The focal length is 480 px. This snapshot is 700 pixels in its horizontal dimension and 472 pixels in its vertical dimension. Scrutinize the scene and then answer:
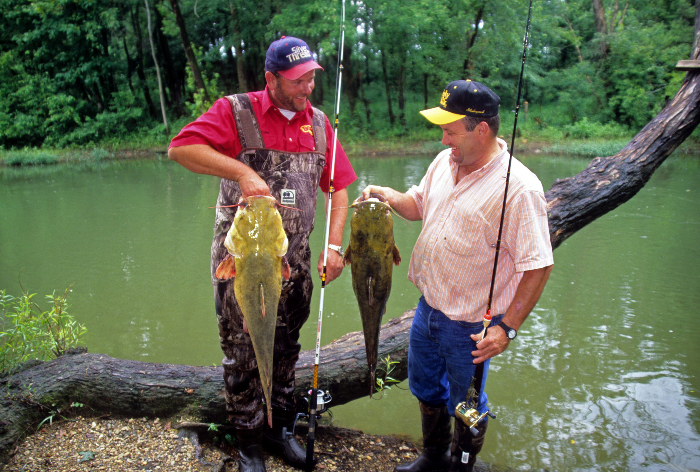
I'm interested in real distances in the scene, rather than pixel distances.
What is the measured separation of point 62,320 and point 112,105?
26.6 meters

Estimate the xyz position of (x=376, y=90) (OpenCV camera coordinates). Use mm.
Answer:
(1874, -10254, 34062)

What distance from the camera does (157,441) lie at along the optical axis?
120 inches

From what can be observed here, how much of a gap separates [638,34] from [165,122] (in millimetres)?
26129

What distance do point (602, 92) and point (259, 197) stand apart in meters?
30.1

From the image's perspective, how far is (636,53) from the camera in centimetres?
2573

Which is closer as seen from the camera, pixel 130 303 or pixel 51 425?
pixel 51 425

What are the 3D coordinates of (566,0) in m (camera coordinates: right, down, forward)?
(15.16, -16.55, 34.00)

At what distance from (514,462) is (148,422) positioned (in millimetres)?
2712

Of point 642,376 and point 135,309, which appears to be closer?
point 642,376

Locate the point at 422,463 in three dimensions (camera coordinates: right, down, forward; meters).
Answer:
(0.47, 1.47, 3.12)

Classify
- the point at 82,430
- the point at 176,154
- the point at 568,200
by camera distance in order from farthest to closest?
the point at 568,200 → the point at 82,430 → the point at 176,154

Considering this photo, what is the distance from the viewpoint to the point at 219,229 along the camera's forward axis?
2734 mm

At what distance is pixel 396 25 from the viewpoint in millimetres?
25672

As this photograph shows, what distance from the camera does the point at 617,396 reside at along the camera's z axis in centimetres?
450

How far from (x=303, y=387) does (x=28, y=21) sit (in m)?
31.4

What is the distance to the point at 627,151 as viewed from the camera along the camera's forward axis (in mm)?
4414

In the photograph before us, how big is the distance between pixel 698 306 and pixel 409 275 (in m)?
5.15

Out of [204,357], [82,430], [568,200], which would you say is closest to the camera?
[82,430]

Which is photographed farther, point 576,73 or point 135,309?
point 576,73

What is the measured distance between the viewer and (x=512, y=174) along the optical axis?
243cm

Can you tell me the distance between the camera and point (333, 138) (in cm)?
300

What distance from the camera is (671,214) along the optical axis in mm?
10406
